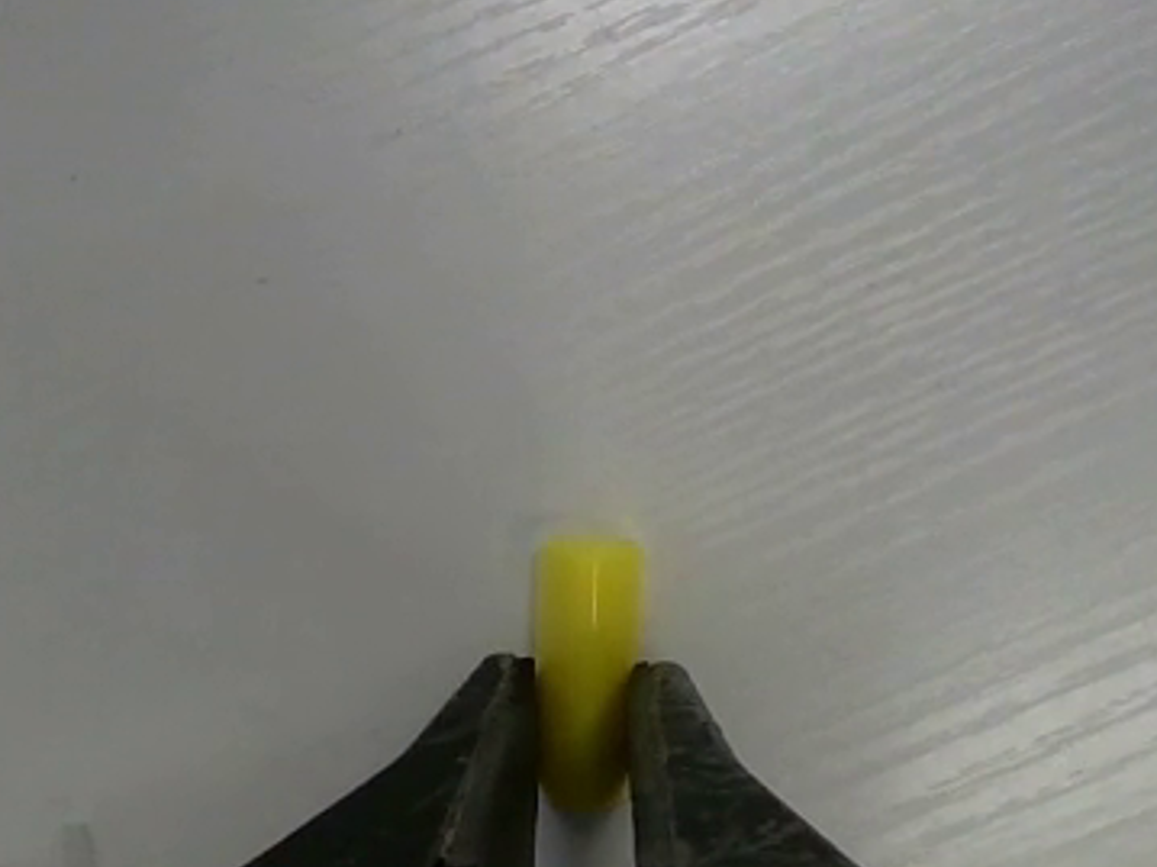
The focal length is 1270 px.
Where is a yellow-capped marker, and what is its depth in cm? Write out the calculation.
Pixel: (584, 578)
Edges: (589, 539), (589, 810)
Size in the image = 810 − 539 = 271 px
Real size ≈ 3.1 cm
Distance = focal length × real size / size in the image = 1270 × 3.1 / 271 = 14.5 cm
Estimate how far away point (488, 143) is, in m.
0.145
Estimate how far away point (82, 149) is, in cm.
14.5
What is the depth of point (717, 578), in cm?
15.2
